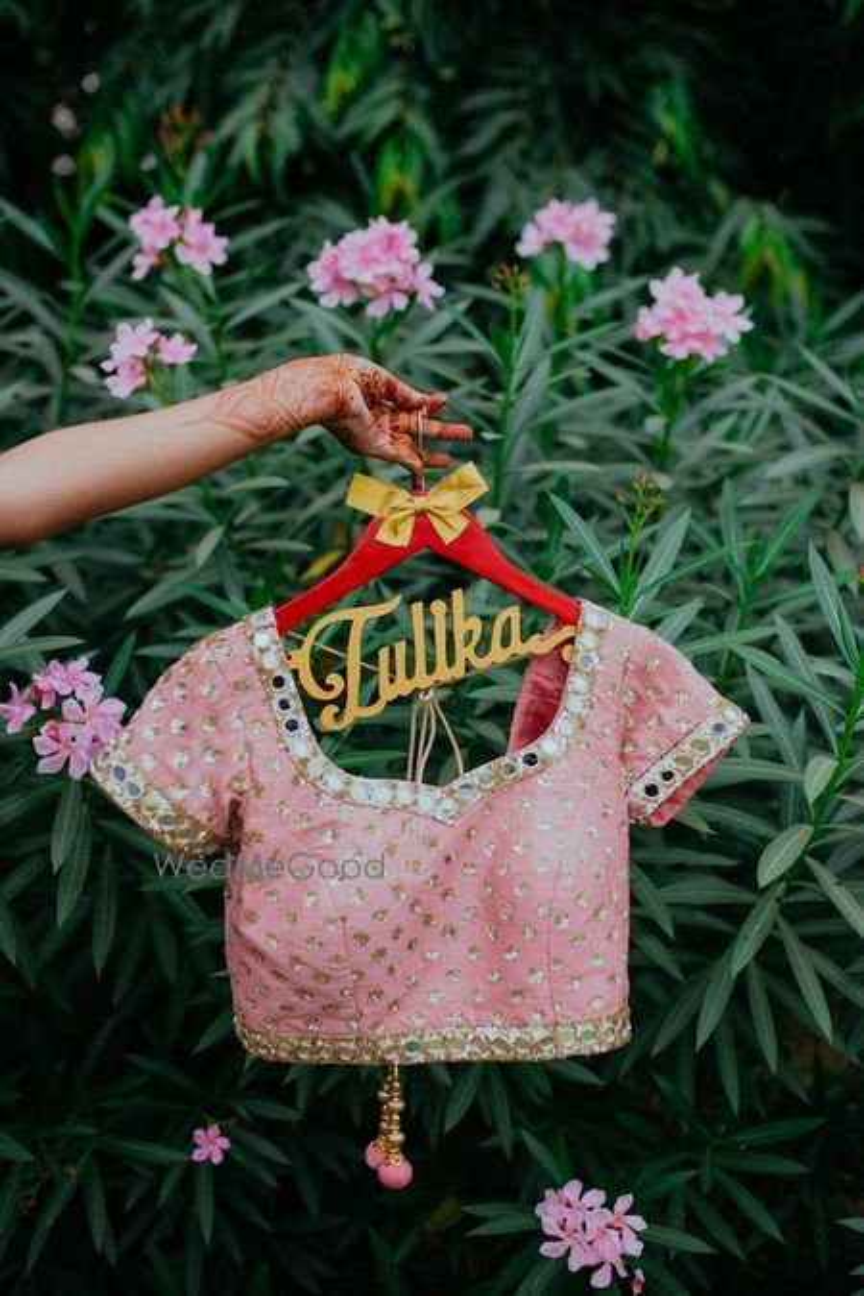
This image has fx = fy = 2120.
### So how far away from us is the blouse short sleeve @ [181, 757] in this picture?
1: 2.1 m 2: 5.6 m 3: 3.4 m 4: 1.2 m
1: 2.1 m

### Camera-to-spot at pixel [550, 807] range?
1: 0.8 m 2: 2.1 m 3: 3.4 m 4: 1.3 m
2: 2.1 m

### How far is the embroidered blouse @ [425, 859] located from the gold name cutout @ [421, 671]? Round it.
0.2 m

### What's the camera depth reading for the embroidered blouse @ [425, 859]?
1: 1.0 m 2: 0.2 m 3: 0.4 m 4: 2.1 m
4: 2.1 m

### Find the distance between the gold tassel and the camera.
1: 2.1 m 2: 4.1 m 3: 15.4 m 4: 8.0 m
1: 2.1 m

### What's the camera depth reading for the red wooden hanger?
1: 0.9 m 2: 2.1 m
2: 2.1 m

